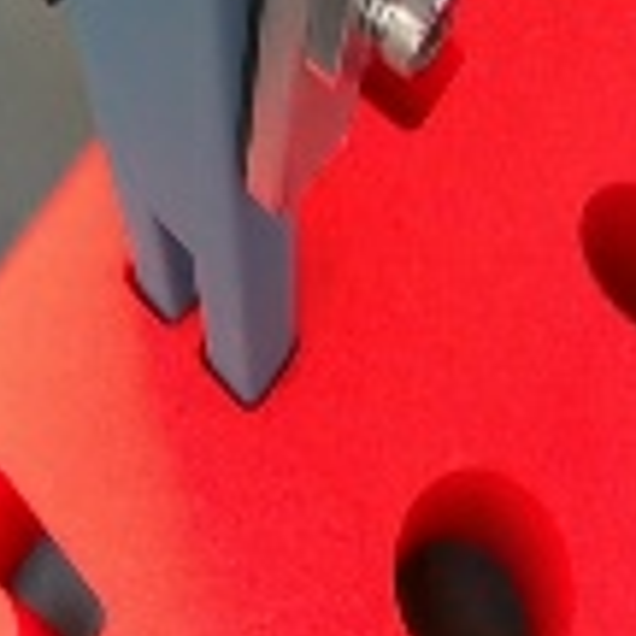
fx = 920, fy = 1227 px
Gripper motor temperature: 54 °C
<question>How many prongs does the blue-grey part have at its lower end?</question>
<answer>It has two prongs.</answer>
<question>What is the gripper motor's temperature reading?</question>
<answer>54 °C</answer>
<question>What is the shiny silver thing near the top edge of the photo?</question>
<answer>A metal screw or bolt, it seems.</answer>
<question>depth from camera for the red block @ (250, 515)
No need to be exact.</question>
<answer>0.21 meters.</answer>
<question>How far from the camera would you say pixel (167, 468) is? No need to be exact.</question>
<answer>0.21 meters.</answer>
<question>So how far away from us is pixel (356, 621) in this picture? No need to be exact.</question>
<answer>0.20 meters.</answer>
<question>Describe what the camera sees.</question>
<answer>A bright red board with several holes cut in it fills most of the view. A blue-grey part with two prongs stands with its ends in openings in the board, and a clear piece and a shiny metal part are near the top. The background at the upper left is a dull grey.</answer>
